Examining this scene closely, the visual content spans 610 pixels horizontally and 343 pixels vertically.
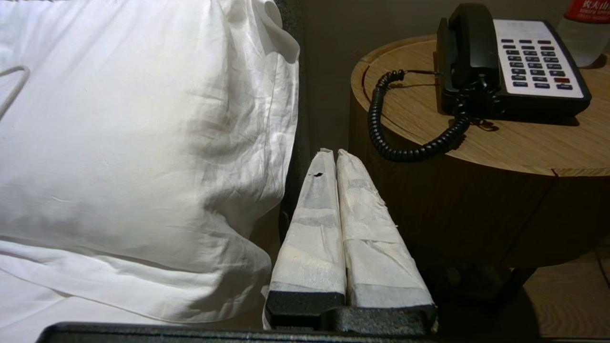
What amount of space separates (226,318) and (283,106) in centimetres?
26.0

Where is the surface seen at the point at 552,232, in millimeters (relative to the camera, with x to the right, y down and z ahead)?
(273, 66, 348)

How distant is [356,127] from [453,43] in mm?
182

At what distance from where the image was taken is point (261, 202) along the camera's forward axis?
13.85 inches

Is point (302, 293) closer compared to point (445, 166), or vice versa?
point (302, 293)

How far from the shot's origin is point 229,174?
308 millimetres

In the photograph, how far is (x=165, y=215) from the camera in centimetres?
25.5

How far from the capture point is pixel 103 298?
24.4 cm

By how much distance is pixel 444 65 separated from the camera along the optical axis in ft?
1.342

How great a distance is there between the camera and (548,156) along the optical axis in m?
0.324

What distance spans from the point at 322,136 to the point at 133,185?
2.181ft

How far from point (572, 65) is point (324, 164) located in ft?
1.426

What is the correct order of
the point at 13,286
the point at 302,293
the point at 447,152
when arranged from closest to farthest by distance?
the point at 302,293 < the point at 13,286 < the point at 447,152

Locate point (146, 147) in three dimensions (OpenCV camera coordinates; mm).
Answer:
(-140, -23, 268)

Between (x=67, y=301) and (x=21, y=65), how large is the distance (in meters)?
0.276

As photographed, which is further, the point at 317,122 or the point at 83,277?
the point at 317,122

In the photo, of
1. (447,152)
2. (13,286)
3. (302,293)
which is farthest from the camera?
(447,152)

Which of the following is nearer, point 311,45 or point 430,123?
point 430,123

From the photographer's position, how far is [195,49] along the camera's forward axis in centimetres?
34.5

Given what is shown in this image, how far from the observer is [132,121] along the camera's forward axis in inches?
10.99

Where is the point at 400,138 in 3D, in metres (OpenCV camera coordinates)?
(0.106, -0.041, 0.360)

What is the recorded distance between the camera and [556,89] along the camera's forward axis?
1.183 feet

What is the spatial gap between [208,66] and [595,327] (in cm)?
101.4
